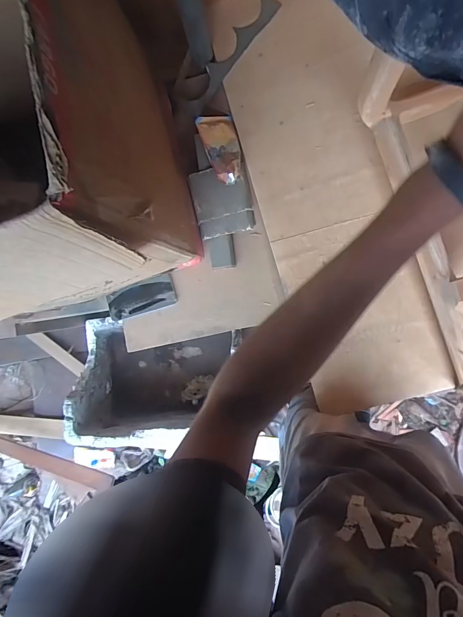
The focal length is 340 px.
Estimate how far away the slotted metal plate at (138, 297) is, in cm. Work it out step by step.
Edge pixels: (108, 308), (174, 287)
Physical size ≈ 16.5 cm
Size in the image = sqrt((174 - 108)^2 + (308 - 287)^2) = 69 px
Depth = focal length * physical size / size in the image = 340 * 16.5 / 69 = 81.3 cm
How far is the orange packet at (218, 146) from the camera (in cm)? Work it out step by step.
Edge pixels: (211, 116), (234, 183)
Physical size ≈ 15.8 cm
Size in the image = sqrt((234 - 211)^2 + (183 - 116)^2) = 71 px
Depth = focal length * physical size / size in the image = 340 * 15.8 / 71 = 75.7 cm
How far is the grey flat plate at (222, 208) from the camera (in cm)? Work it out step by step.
Edge pixels: (211, 168), (226, 235)
Physical size ≈ 15.7 cm
Size in the image = sqrt((226 - 211)^2 + (235 - 168)^2) = 69 px
Depth = focal length * physical size / size in the image = 340 * 15.7 / 69 = 77.4 cm
